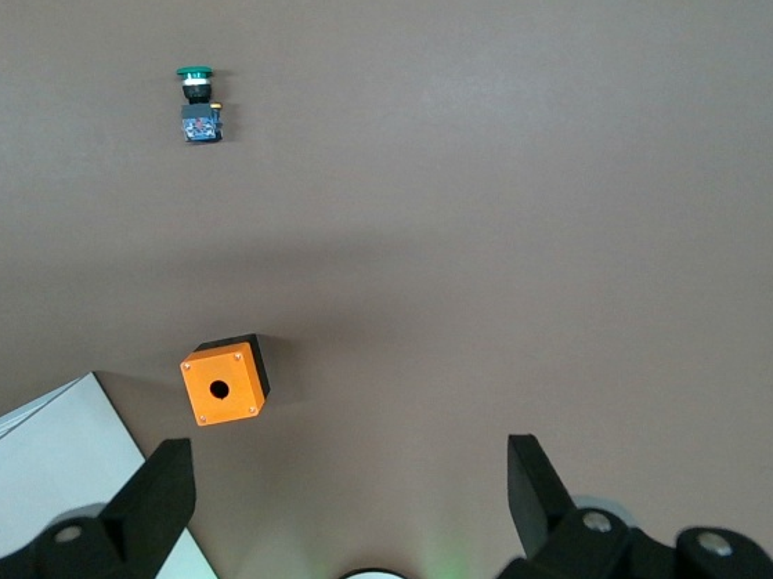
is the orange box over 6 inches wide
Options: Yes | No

No

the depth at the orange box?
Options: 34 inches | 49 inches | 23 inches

23 inches

